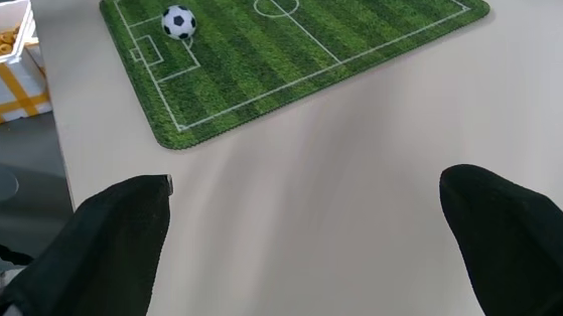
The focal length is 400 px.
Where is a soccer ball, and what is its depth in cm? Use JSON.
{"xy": [177, 21], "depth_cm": 26.9}
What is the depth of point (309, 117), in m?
0.214
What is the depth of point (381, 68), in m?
0.235
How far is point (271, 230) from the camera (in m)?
0.171
